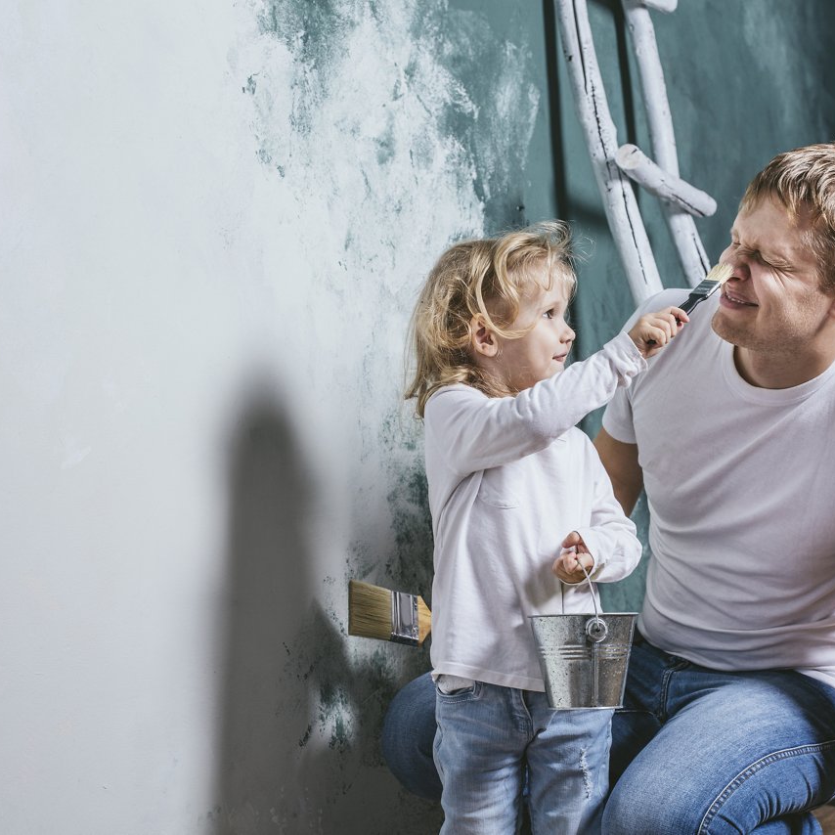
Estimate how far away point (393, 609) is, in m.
1.542
